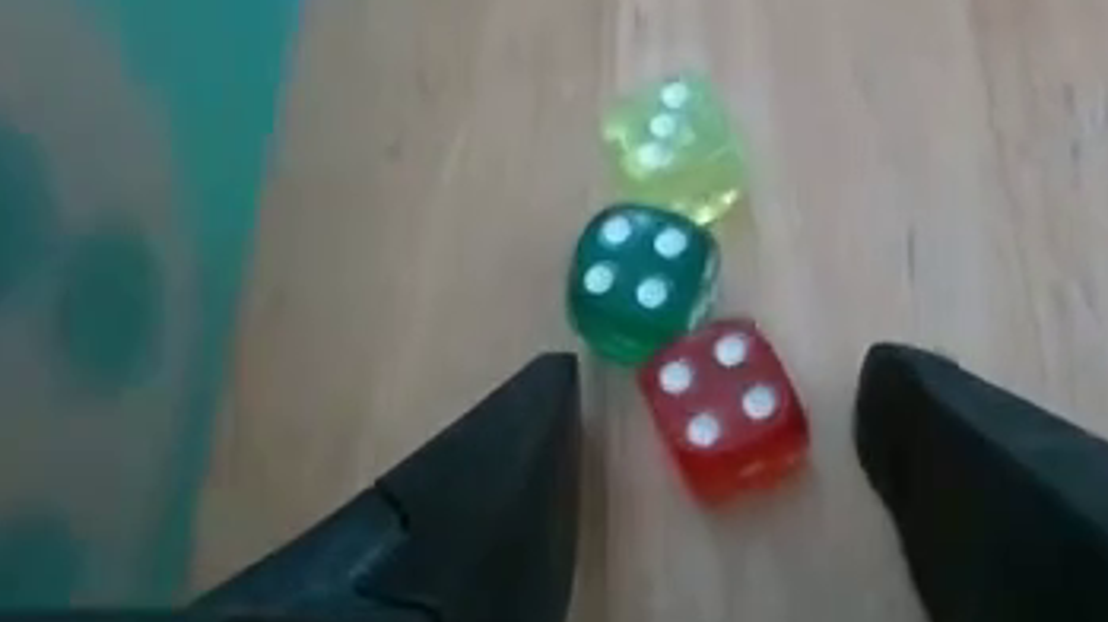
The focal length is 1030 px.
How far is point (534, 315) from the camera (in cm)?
11.5
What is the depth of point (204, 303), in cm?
11.6
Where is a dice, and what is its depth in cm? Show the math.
Location: (715, 382)
Opposite edges: (689, 333), (764, 484)
Span in pixels = √((764 - 689)² + (484 - 333)²) = 169 px
Actual span ≈ 1.6 cm
Distance = focal length × actual span / span in pixels = 1030 × 1.6 / 169 = 9.8 cm
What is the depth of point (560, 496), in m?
0.091
